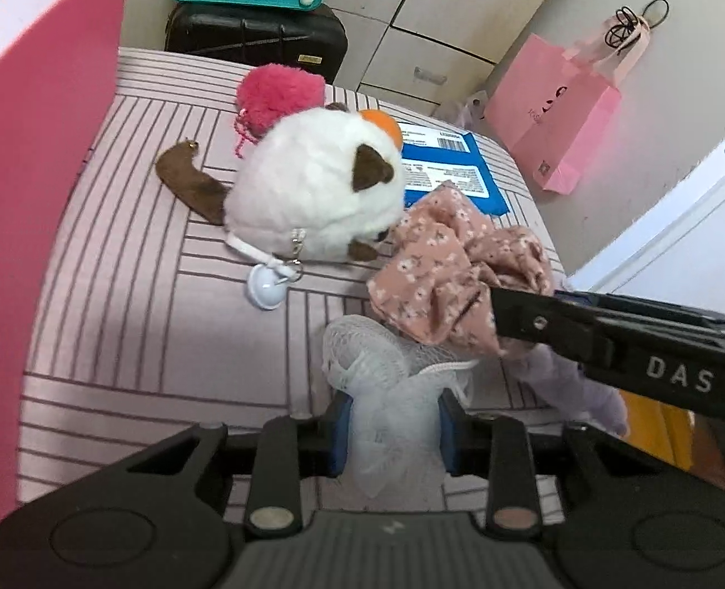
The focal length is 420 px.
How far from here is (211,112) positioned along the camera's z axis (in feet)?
0.836

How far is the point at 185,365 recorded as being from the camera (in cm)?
16.7

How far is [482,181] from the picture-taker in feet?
1.002

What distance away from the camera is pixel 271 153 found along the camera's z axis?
0.172 m

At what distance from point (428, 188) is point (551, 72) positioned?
0.723 m

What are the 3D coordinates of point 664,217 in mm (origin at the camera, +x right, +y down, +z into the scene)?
(560, -148, 616)

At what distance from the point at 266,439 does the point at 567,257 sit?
0.841m

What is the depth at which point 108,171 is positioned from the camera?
0.652 feet

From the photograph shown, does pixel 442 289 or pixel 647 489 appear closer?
pixel 647 489

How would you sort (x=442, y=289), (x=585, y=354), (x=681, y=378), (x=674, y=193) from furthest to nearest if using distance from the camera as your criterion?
(x=674, y=193), (x=442, y=289), (x=585, y=354), (x=681, y=378)

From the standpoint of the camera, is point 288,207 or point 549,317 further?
point 288,207

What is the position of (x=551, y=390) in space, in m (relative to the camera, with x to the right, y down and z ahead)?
(0.107, 0.055, 0.214)

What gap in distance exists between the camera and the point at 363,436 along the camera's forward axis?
0.463 feet

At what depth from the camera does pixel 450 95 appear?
110.7 centimetres

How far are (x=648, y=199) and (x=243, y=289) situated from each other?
2.379 feet

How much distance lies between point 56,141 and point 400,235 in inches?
6.82

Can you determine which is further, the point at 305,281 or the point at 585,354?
the point at 305,281

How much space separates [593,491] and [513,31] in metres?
1.203

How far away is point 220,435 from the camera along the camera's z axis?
0.094m

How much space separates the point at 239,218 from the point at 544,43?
90.0cm

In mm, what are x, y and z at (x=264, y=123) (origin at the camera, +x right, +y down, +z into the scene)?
(-63, -107, 242)

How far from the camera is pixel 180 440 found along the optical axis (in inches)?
3.54

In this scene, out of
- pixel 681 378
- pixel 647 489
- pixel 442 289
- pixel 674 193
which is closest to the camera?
pixel 647 489
